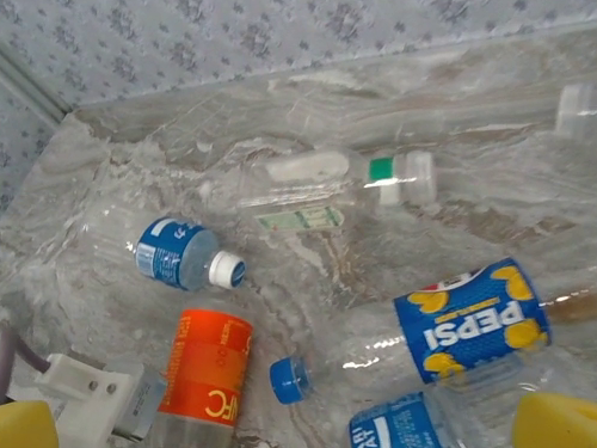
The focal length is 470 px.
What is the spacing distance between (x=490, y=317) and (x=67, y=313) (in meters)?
0.429

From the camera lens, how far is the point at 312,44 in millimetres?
562

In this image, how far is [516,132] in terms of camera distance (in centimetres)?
39.8

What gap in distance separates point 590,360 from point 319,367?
0.562ft

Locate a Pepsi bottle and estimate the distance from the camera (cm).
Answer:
(469, 320), 26.8 cm

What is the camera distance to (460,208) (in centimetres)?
37.9

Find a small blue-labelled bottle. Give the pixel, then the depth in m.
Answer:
(177,255), 0.397 m

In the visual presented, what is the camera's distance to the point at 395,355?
27.7 cm

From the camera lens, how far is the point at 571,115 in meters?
0.340

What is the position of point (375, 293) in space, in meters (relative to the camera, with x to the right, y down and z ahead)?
(0.060, 0.054, 0.366)

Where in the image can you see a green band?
(381,169)

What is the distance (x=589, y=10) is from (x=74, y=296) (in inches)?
23.19

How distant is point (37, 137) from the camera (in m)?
0.783

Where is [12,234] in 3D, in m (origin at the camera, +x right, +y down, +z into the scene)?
(-0.397, 0.015, 0.627)

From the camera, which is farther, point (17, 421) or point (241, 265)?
point (241, 265)

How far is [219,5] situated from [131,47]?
0.546 feet

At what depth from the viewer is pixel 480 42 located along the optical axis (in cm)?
47.7

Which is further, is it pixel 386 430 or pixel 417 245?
pixel 417 245

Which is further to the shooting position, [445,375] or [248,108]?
[248,108]

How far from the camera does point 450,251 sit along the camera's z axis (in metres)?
0.361
